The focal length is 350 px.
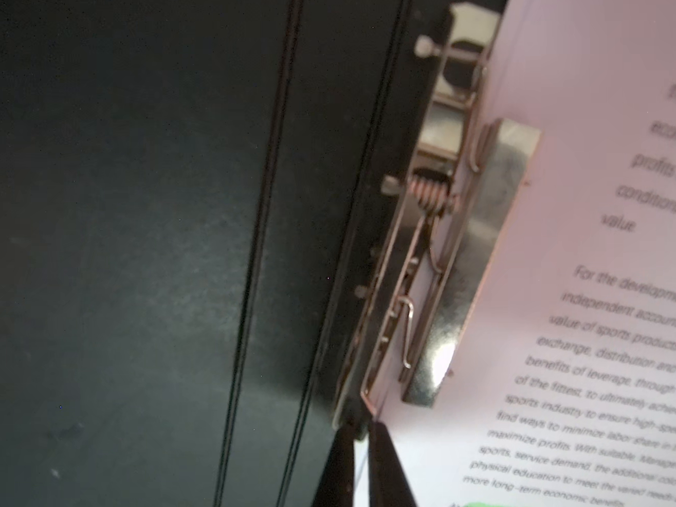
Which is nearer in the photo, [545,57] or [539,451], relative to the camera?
[545,57]

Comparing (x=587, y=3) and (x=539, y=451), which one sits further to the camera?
(x=539, y=451)

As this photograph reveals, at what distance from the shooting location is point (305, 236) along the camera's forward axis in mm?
83

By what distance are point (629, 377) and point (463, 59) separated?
3.82 inches

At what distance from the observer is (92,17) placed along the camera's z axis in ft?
0.219

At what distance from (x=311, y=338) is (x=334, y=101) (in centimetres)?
5.6

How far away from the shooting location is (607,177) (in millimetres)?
74

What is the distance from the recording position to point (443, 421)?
0.337 ft

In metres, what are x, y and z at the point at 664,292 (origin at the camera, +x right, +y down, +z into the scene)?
(0.086, 0.010, 0.085)

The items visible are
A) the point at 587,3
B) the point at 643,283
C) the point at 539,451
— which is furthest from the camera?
the point at 539,451

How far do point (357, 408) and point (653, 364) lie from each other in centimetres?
8.6

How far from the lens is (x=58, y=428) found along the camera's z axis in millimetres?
107

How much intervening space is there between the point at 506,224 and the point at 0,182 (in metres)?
0.113

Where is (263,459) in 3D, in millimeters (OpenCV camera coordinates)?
(-23, 60, 111)

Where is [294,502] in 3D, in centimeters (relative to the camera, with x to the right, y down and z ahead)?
(-1.4, 7.8, 11.9)

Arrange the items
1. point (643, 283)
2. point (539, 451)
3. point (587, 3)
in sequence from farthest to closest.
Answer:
point (539, 451)
point (643, 283)
point (587, 3)

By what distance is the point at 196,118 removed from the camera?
0.073m

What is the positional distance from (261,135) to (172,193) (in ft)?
0.077

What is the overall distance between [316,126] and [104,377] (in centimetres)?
8.6

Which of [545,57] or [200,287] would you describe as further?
[200,287]

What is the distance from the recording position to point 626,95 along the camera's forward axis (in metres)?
0.068

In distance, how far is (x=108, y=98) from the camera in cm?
7.2

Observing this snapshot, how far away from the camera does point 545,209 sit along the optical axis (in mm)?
78
